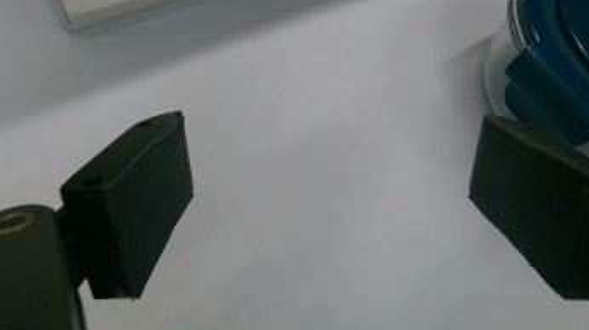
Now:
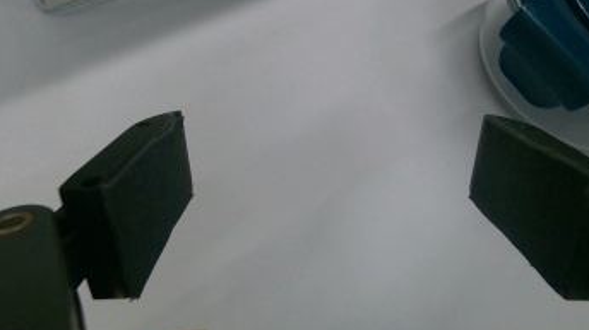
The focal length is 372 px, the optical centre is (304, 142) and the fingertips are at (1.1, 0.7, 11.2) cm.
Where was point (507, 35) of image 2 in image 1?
[513, 72]
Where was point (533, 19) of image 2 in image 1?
[537, 59]
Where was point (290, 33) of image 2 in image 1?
[302, 59]
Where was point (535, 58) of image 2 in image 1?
[538, 95]
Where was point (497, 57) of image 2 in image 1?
[502, 92]
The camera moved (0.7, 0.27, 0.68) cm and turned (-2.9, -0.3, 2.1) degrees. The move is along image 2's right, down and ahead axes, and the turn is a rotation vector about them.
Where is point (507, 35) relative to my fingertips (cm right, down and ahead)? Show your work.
In image 1: (513, 72)
Lens distortion: small
Corrected for the turn = (513, 72) rotated by (2.9, 0.3, -2.1) degrees = (515, 44)
Shift in y = 44 − 35 = 9 px, too small to triangulate
Depth by eye ≈ 16.8 cm
Right of the camera = (x − centre x) × depth ÷ focal length = (507 − 304) × 16.8 ÷ 372 = 9.2 cm
Down from the camera = (y − centre y) × depth ÷ focal length = (35 − 142) × 16.8 ÷ 372 = -4.8 cm
From the fingertips = (right, down, depth) − fingertips = (9.2, -4.8, 16.8) − (1.1, 0.7, 11.2) = (8.1, -5.5, 5.6) cm
If I closed now, would that point be between the fingertips? no
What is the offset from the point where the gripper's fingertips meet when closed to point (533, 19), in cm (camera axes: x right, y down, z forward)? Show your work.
In image 1: (537, 59)
Lens distortion: small
Corrected for the turn = (537, 59) rotated by (2.9, 0.3, -2.1) degrees = (539, 30)
Shift in y = 30 − 19 = 11 px
Pixels from centre = 30 − 142 = -112 px
Depth = (focal length × move down − pixels from centre × move ahead) ÷ shift = (372 × 0.27 − (-112) × 0.68) ÷ 11 = (100.44 − (-76.16)) ÷ 11 = 176.6 ÷ 11 = 16.1 cm
Right of the camera = (x − centre x) × depth ÷ focal length = (533 − 304) × 16.1 ÷ 372 = 9.9 cm
Down from the camera = (y − centre y) × depth ÷ focal length = (19 − 142) × 16.1 ÷ 372 = -5.3 cm
From the fingertips = (right, down, depth) − fingertips = (9.9, -5.3, 16.1) − (1.1, 0.7, 11.2) = (8.8, -6.0, 4.9) cm
If I closed now, would that point be between the fingertips? no
